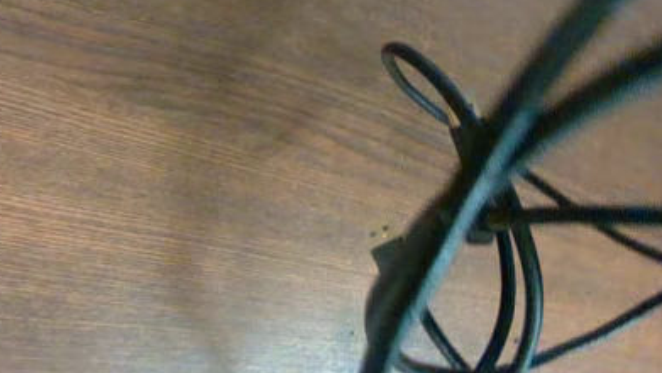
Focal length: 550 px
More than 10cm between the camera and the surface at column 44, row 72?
yes
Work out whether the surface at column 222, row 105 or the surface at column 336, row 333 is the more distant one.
the surface at column 336, row 333
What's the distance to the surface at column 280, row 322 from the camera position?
31cm
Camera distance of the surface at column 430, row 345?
38cm
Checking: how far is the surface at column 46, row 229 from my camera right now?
24cm
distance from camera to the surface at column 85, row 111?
25cm
